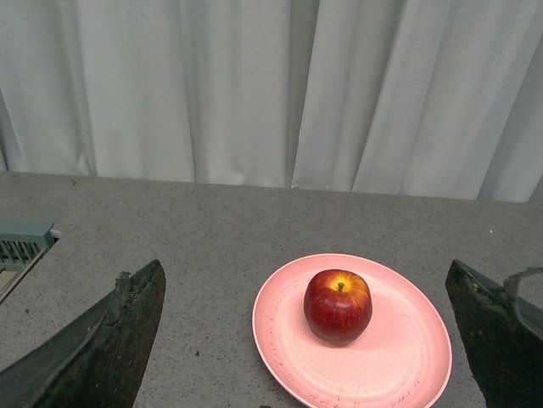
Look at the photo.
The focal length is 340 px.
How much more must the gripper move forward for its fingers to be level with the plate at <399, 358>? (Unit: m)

0.167 m

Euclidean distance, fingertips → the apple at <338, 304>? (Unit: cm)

27.3 cm

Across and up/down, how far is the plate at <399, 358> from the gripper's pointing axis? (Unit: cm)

right 13.6 cm; down 27.0 cm

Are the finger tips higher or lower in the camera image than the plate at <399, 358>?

higher

